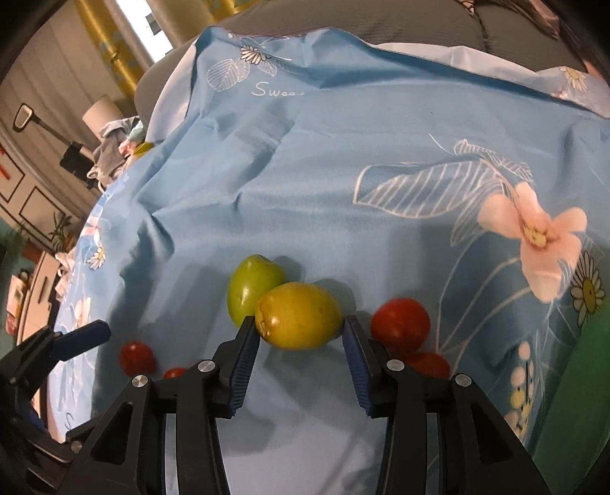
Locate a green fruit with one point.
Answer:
[251,284]

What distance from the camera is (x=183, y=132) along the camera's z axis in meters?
0.328

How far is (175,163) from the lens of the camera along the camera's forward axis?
292 mm

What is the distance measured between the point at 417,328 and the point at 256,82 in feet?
1.380

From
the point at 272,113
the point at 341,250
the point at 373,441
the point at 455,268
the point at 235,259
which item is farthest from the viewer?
the point at 272,113

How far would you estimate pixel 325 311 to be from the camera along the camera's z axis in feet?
0.351

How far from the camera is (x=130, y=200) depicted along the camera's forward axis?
0.912 ft

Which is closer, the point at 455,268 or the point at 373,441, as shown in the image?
the point at 373,441

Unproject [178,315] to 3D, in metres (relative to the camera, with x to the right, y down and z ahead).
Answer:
(-0.100, 0.043, 0.165)

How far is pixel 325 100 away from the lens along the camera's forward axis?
0.265 m

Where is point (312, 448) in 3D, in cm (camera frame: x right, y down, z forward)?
(0.4, 9.9, 9.6)

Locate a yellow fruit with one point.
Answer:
(299, 321)

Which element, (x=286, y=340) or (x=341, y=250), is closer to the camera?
(x=286, y=340)

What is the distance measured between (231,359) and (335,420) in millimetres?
66

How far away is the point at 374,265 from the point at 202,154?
0.274 metres

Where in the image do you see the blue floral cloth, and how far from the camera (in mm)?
(343, 171), 141 mm

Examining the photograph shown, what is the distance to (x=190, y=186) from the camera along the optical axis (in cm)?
20.3

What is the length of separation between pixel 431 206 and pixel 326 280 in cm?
7.8

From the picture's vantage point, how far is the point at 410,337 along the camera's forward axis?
0.306 feet

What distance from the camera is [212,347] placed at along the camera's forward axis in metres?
0.143
